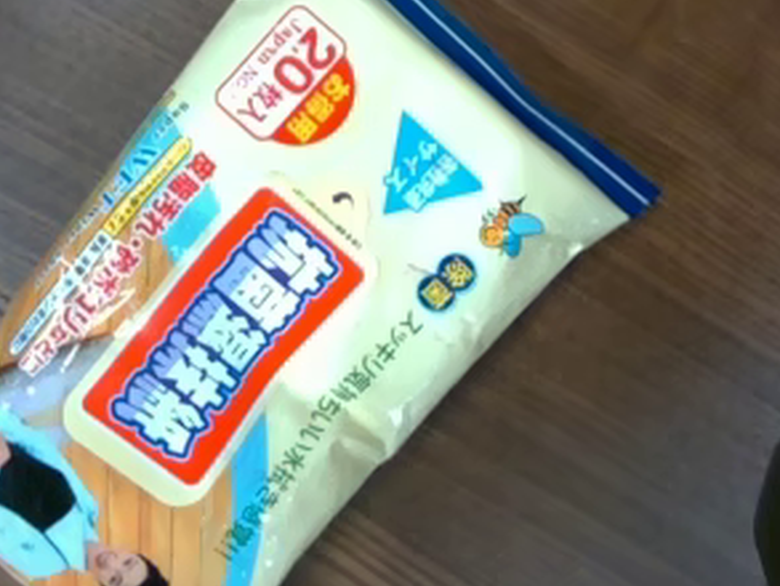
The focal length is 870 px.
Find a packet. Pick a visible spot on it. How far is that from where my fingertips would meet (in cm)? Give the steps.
Where the fingertips would meet: pixel (320, 489), depth ≈ 9.5 cm
Packet: pixel (347, 198), depth ≈ 25.5 cm
Ahead = object depth − fingertip depth = 25.5 − 9.5 = 16.0 cm
Right of the fingertips ≈ 0.6 cm
Down from the fingertips ≈ -2.9 cm
Distance = √(ahead² + right² + down²) = √(16.0² + 0.6² + (-2.9)²) = 16.3 cm
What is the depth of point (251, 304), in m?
0.253
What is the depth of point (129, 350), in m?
0.248
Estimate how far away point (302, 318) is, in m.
0.255
